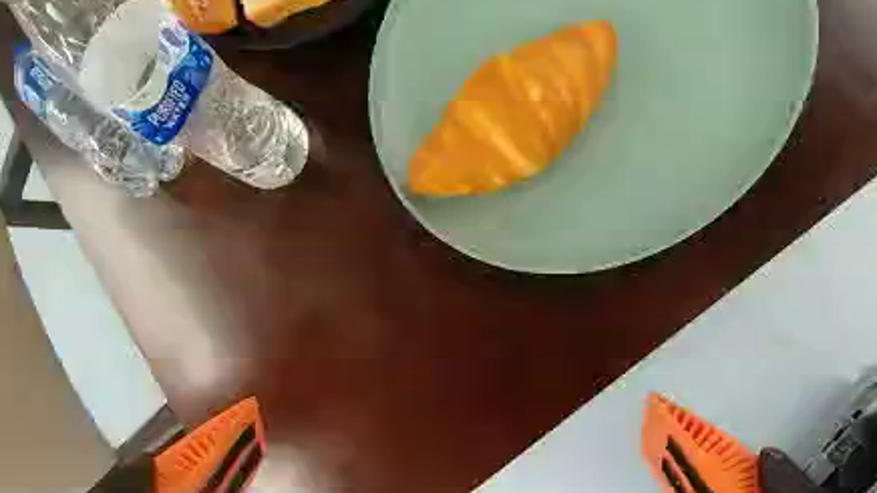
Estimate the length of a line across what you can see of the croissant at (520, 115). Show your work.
Actual size: about 6.5 cm
Edges: (471, 75), (561, 149)
Size in the image = sqrt((561 - 471)^2 + (149 - 75)^2) = 117 px
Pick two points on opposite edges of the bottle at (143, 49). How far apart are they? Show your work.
Actual size: about 6.1 cm
Edges: (97, 105), (172, 16)
Size in the image = sqrt((172 - 97)^2 + (105 - 16)^2) = 116 px
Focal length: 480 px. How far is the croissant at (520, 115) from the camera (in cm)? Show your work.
Distance = focal length * actual size / size in the image = 480 * 6.5 / 117 = 26.7 cm
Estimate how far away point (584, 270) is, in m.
0.271
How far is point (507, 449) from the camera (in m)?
0.296
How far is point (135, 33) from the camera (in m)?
0.232
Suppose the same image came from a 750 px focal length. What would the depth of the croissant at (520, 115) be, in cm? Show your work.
Distance = focal length * actual size / size in the image = 750 * 6.5 / 117 = 41.7 cm
